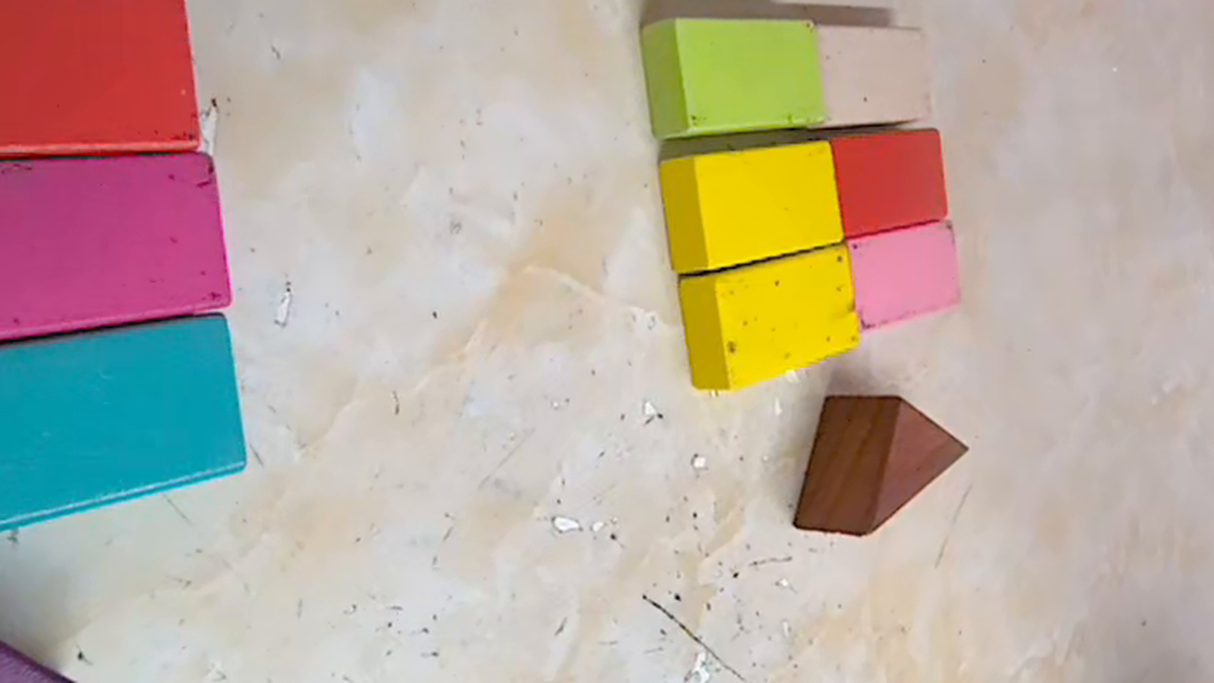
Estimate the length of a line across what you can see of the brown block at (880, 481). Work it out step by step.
Physical size ≈ 3.9 cm
Endpoints: (868, 533), (900, 398)
Apparent size = √((900 - 868)² + (533 - 398)²) = 139 px
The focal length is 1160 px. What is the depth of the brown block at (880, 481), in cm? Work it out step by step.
Distance = focal length · physical size / apparent size = 1160 · 3.9 / 139 = 32.5 cm
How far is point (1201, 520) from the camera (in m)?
0.57
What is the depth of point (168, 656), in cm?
22.6
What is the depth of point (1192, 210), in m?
0.58
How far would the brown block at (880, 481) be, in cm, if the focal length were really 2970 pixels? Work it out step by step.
Distance = focal length · physical size / apparent size = 2970 · 3.9 / 139 = 83.3 cm
